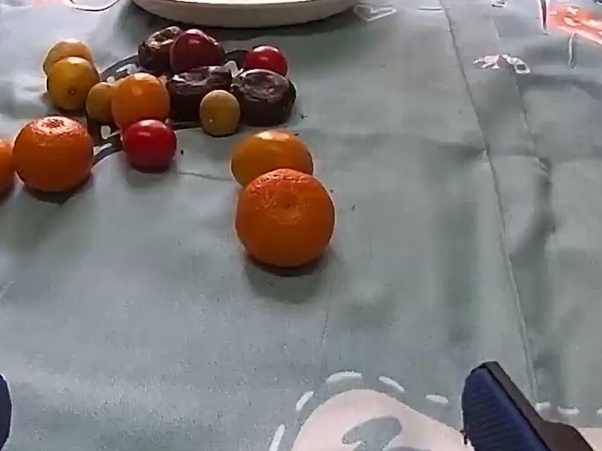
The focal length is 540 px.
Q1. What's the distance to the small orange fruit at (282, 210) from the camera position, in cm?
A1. The small orange fruit at (282, 210) sits about 23.6 cm away.

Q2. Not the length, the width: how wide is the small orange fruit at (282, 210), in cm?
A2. My estimate is 4.4 cm.

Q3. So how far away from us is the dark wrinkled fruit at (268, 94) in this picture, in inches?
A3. Around 13.4 in.

